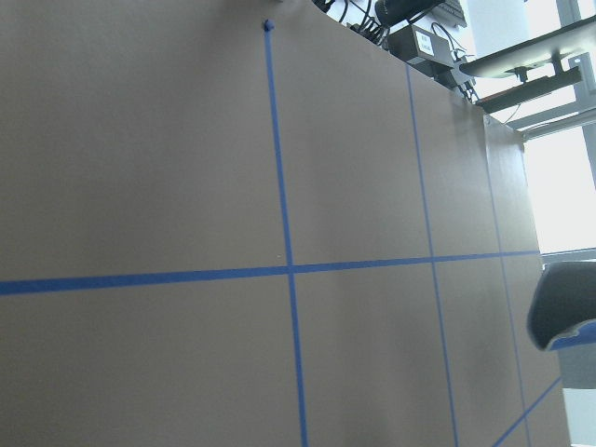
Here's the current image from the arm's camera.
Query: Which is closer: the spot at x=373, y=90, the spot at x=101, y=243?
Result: Going with the spot at x=101, y=243.
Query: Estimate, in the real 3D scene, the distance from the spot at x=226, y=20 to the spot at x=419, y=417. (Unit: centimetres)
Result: The distance is about 63.4 cm.
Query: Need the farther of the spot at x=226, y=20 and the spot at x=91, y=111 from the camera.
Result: I'd go with the spot at x=226, y=20.
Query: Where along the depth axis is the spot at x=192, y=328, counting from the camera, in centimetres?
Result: It's 41.6 cm away.
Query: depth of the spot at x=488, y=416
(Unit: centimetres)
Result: About 86.4 cm from the camera.
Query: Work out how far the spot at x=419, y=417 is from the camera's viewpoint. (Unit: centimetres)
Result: Depth: 67.8 cm.
